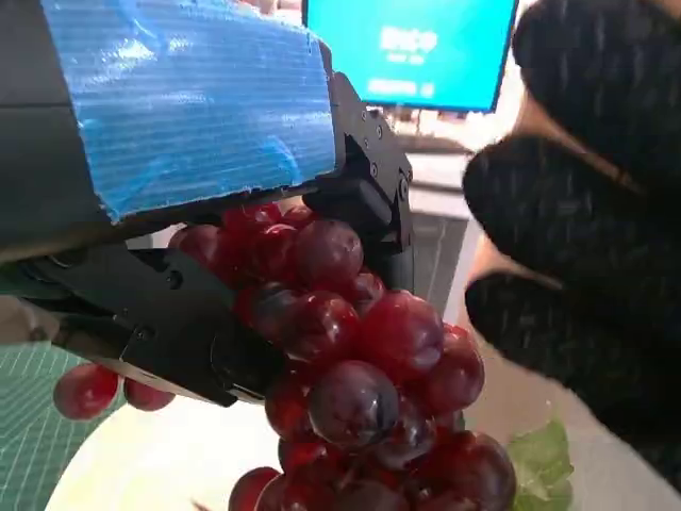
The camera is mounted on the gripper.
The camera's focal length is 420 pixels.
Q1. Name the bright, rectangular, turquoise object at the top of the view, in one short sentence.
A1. It is a lit display screen.

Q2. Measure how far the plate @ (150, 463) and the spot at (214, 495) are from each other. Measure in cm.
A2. 4.6

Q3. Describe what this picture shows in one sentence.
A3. A black gripper with blue tape on it holds a bunch of red grapes above a pale round surface, with a lit screen in the background.

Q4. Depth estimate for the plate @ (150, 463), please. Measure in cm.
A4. 26.4

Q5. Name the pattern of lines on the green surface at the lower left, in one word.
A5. Grid

